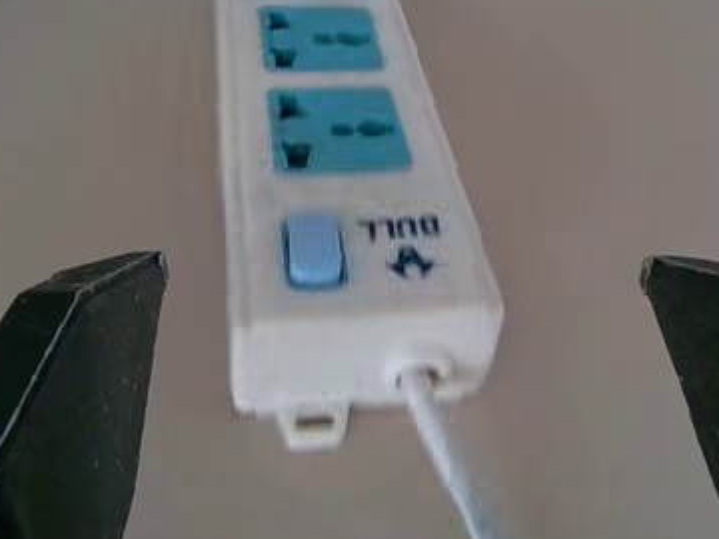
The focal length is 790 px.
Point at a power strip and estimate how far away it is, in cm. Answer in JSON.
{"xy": [360, 270], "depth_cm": 17.0}
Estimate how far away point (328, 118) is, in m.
0.203
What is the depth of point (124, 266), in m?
0.092
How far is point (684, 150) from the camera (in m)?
0.264
